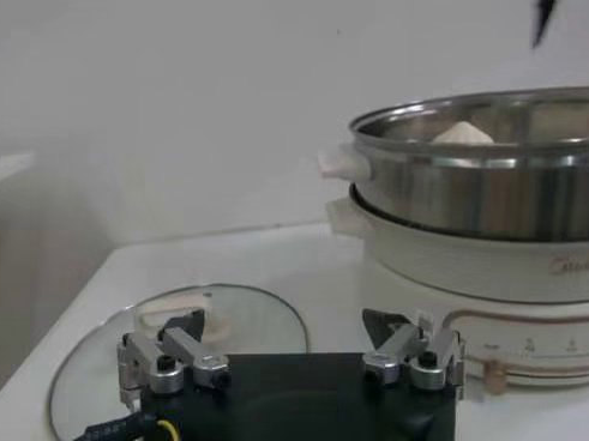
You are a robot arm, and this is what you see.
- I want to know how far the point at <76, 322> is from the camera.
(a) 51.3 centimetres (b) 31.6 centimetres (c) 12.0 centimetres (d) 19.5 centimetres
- (a)
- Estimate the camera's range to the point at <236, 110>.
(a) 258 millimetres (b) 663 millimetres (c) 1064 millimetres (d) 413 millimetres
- (b)
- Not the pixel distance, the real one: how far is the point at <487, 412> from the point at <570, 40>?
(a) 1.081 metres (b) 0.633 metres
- (b)
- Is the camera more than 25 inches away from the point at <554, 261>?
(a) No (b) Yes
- (a)
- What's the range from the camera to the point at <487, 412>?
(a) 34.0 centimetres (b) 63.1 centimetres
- (a)
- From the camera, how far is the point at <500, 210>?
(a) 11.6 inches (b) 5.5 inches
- (a)
